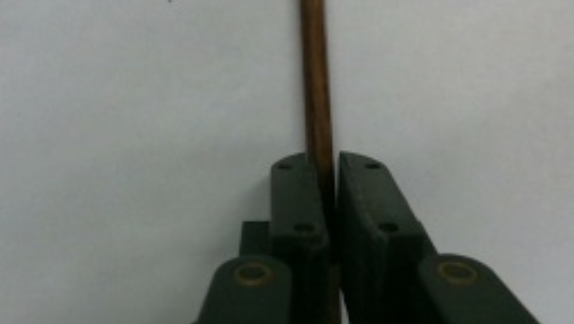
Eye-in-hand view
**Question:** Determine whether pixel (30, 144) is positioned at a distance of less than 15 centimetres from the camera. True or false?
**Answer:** True.

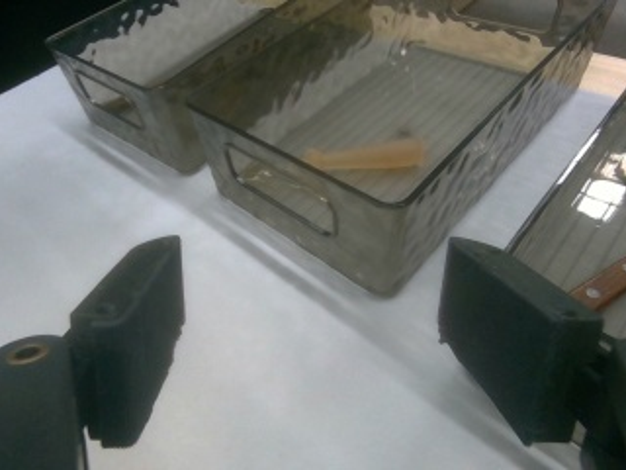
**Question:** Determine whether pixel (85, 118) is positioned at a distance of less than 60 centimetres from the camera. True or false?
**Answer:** True.

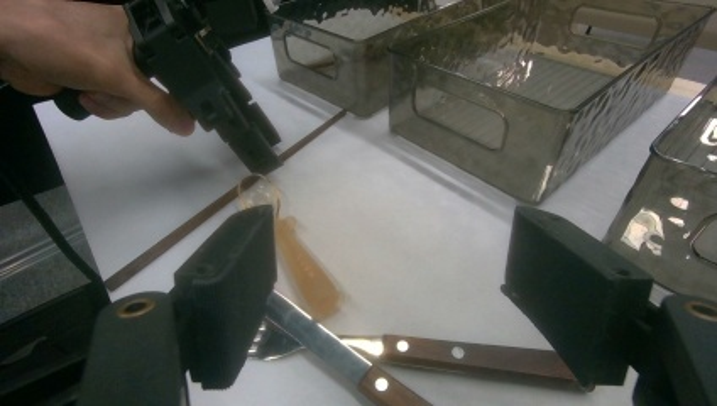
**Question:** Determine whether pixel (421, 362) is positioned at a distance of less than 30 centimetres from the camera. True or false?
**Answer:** True.

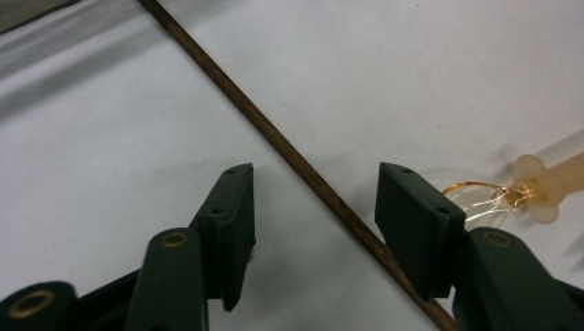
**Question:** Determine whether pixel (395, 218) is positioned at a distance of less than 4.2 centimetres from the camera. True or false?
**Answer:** False.

